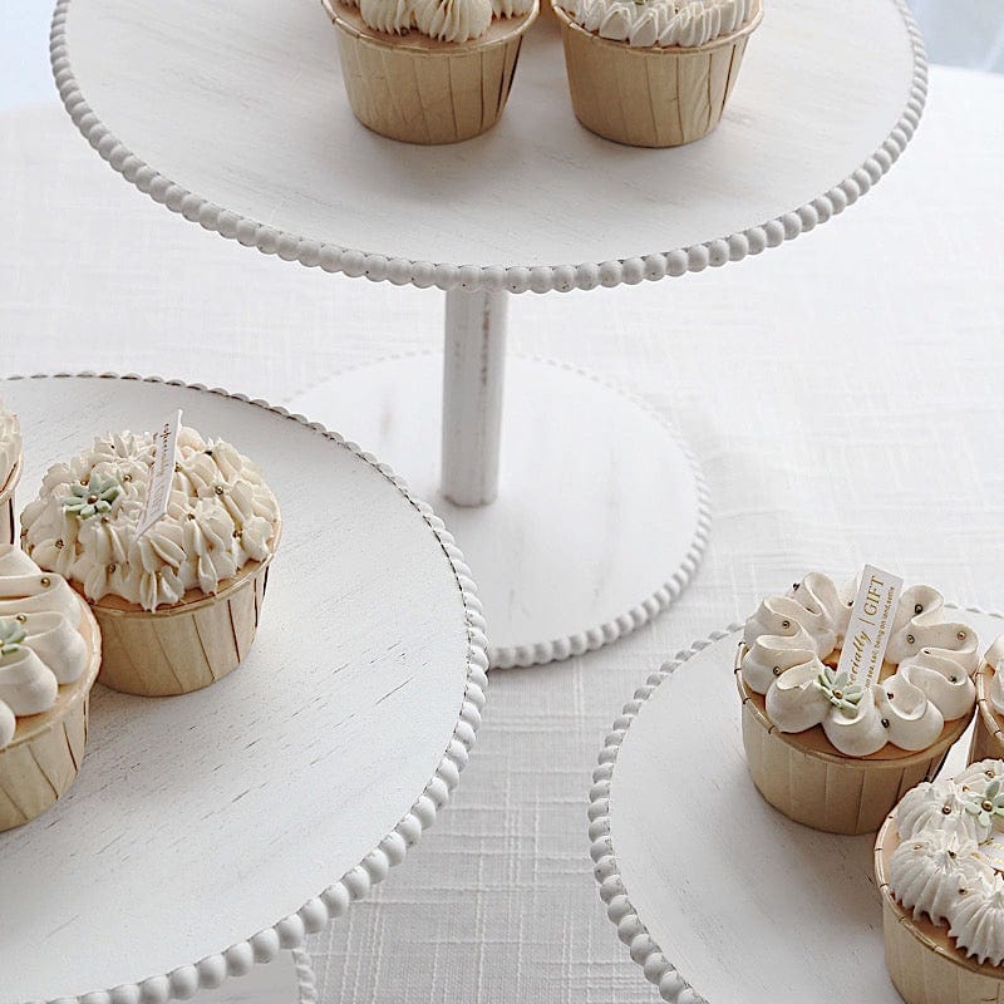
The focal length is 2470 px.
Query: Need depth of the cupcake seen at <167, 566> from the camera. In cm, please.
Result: 66.1
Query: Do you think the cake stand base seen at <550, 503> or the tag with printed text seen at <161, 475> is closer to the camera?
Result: tag with printed text
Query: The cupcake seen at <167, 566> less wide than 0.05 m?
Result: no
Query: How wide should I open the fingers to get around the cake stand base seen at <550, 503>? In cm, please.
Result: 16.0
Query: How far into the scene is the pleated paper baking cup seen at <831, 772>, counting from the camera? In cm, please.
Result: 67.5
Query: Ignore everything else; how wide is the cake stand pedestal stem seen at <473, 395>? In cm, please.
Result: 2.2
